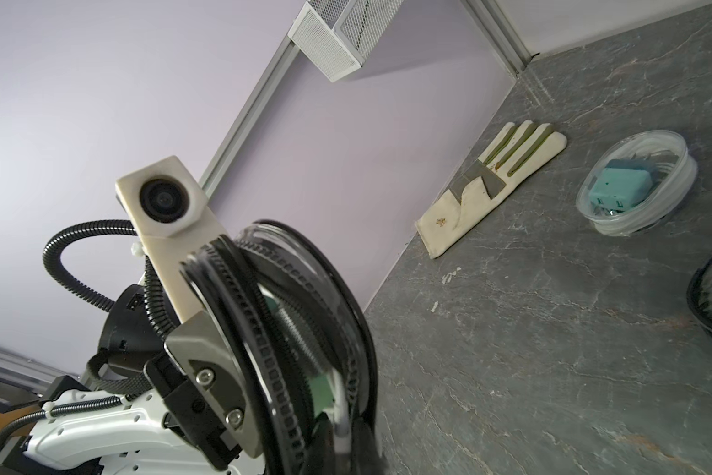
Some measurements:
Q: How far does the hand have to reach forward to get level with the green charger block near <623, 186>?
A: About 26 cm along the axis.
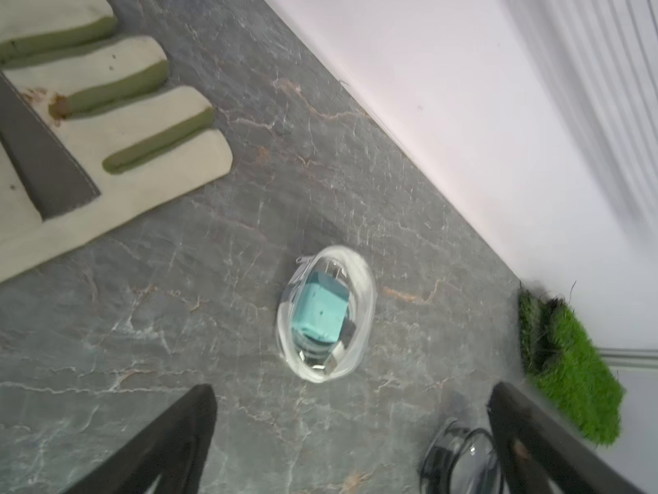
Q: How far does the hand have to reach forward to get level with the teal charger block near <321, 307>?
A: About 12 cm along the axis.
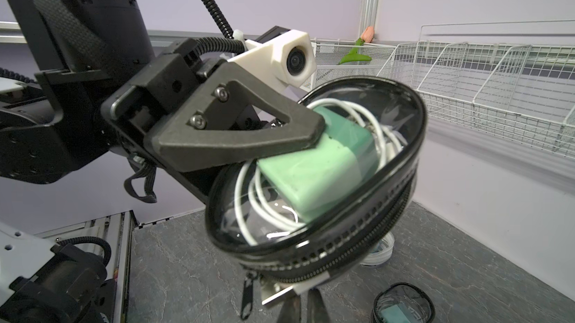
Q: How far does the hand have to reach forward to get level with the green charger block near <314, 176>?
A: About 2 cm along the axis.
